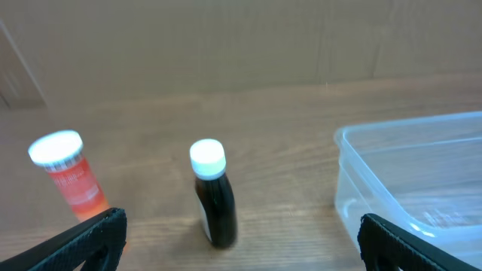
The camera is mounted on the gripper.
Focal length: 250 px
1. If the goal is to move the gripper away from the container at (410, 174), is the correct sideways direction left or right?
Left.
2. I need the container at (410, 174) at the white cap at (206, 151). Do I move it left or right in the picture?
Left.
